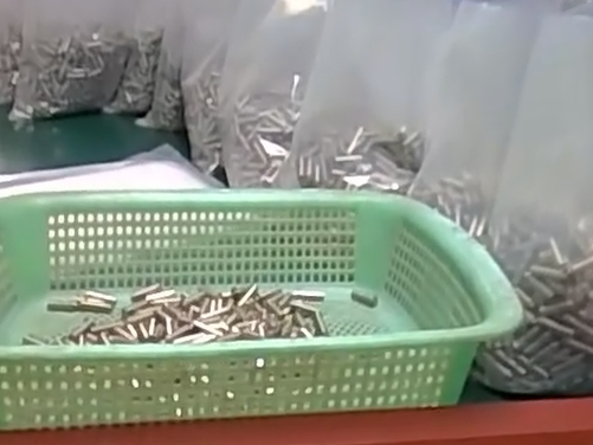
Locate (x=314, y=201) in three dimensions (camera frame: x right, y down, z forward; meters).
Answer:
(0.013, -0.015, 0.556)

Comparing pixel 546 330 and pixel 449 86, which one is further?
pixel 449 86

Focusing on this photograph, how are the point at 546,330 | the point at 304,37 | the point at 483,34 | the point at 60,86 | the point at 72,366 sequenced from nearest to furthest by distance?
the point at 72,366
the point at 546,330
the point at 483,34
the point at 304,37
the point at 60,86

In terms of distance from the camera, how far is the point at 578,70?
1.646ft

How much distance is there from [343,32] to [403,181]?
17.3cm

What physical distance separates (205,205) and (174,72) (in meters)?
0.44

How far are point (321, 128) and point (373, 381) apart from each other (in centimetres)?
30.5

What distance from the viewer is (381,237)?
547 mm

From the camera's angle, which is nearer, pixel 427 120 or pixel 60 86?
pixel 427 120

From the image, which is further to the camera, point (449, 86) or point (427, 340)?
point (449, 86)

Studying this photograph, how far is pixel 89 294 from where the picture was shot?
53.3 centimetres

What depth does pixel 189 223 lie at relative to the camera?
1.785 ft

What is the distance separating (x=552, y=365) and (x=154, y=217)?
27.3 centimetres

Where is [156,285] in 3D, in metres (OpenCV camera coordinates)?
(-0.096, 0.043, 0.544)

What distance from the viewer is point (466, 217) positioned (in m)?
0.52

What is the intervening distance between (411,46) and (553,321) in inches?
10.42

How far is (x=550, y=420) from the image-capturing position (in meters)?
0.38

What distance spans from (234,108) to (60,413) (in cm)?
43.9

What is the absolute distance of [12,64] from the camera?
1.03 meters

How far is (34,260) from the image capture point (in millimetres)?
518

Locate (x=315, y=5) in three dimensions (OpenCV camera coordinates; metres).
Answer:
(0.018, -0.209, 0.761)

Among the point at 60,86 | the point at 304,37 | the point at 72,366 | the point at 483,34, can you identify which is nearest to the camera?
the point at 72,366

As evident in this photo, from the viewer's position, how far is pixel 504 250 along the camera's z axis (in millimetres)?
450
